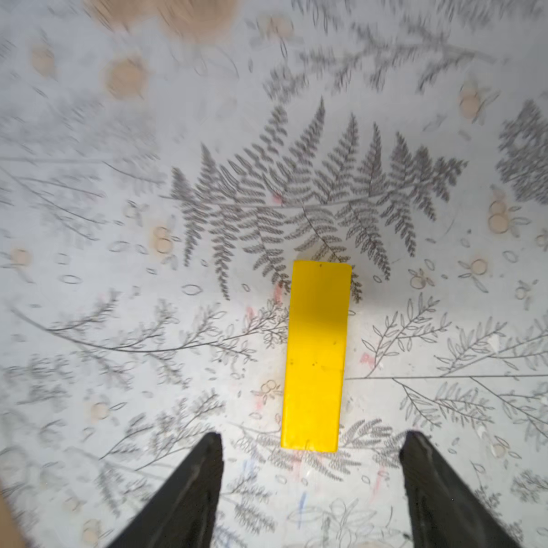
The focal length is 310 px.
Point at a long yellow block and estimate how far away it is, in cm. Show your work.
Location: (322, 280)
Edge pixels: (307, 450), (322, 262)
Apparent size = sqrt((322 - 307)**2 + (450 - 262)**2) = 189 px
True size ~ 8.9 cm
Distance from the camera = focal length * true size / apparent size = 310 * 8.9 / 189 = 14.6 cm
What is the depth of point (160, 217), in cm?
16.6
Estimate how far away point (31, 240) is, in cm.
16.7
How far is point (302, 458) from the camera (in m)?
0.173
